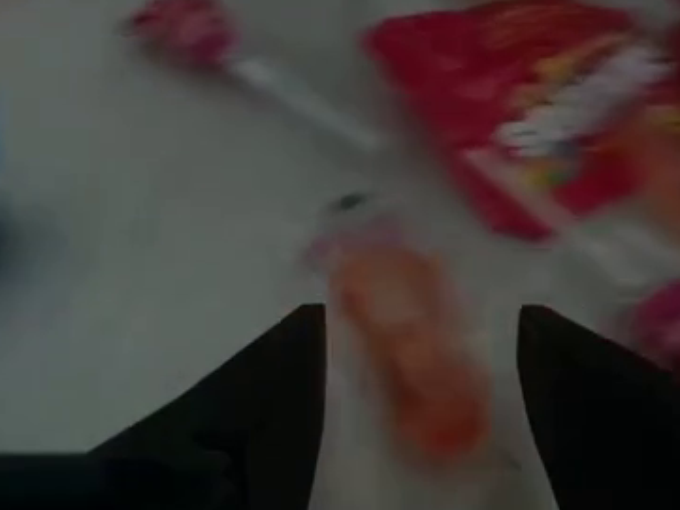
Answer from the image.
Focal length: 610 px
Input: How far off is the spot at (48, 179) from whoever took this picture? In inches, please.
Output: 6.1
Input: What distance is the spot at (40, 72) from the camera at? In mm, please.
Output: 178
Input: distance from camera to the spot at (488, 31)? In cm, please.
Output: 16.1
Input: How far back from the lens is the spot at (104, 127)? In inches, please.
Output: 6.5
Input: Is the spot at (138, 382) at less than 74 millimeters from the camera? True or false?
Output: false
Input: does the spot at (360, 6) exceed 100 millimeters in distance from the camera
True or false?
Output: true
